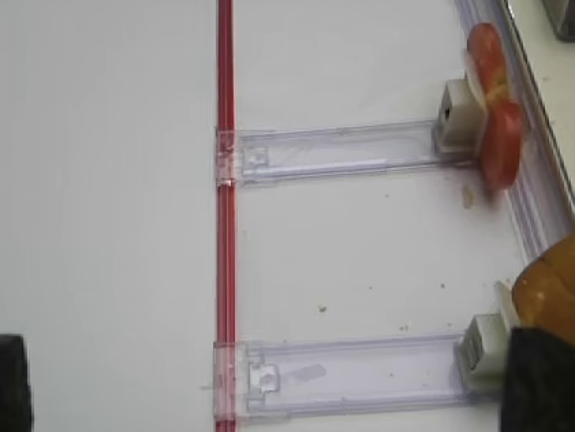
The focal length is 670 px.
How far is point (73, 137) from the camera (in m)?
0.428
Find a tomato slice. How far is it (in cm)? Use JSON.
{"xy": [501, 138], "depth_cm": 33.7}
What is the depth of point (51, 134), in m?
0.431
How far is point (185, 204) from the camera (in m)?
0.394
